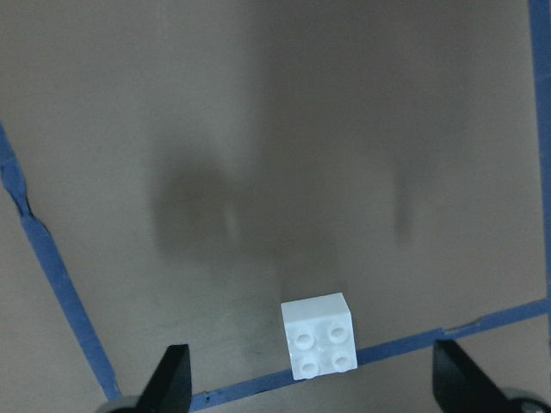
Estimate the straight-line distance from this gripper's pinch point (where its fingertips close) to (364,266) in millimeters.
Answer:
59

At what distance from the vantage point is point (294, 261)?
0.20 meters

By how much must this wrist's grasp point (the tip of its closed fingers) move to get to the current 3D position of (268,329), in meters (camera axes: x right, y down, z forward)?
(-0.017, 0.006, 0.048)

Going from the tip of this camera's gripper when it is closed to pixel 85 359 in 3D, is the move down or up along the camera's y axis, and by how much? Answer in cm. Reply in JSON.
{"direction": "down", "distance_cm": 2.0}

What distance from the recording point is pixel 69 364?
0.670 ft

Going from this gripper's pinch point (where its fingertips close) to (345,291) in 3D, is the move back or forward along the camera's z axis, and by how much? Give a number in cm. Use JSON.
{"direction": "forward", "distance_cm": 4.5}

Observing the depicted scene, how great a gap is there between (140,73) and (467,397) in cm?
16.8

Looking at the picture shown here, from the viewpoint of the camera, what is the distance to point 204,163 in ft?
0.59

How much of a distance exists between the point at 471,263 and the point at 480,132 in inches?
2.64

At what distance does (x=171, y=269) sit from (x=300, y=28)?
12.5 cm

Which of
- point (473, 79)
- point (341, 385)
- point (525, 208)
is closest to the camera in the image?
point (473, 79)

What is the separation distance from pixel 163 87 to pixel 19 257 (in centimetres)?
10.5

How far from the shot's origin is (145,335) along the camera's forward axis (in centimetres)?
20.3

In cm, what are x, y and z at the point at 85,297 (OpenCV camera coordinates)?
(-9.4, 4.3, 19.4)

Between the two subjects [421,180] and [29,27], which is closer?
[29,27]

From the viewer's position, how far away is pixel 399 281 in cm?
20.6

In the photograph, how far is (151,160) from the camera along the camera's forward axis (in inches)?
7.01

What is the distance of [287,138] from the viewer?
180 mm

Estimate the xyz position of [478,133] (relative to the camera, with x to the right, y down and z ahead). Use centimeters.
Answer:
(9.4, -3.5, 18.7)

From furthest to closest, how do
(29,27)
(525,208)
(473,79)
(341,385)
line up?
(341,385), (525,208), (473,79), (29,27)

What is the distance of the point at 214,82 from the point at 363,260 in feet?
0.36

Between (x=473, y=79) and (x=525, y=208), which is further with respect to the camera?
(x=525, y=208)

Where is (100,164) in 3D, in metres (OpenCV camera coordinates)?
(-0.079, -0.019, 0.177)

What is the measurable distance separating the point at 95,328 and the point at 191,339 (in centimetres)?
4.8

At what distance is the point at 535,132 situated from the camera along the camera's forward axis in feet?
0.62

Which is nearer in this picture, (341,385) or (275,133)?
(275,133)

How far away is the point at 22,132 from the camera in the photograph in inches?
6.71
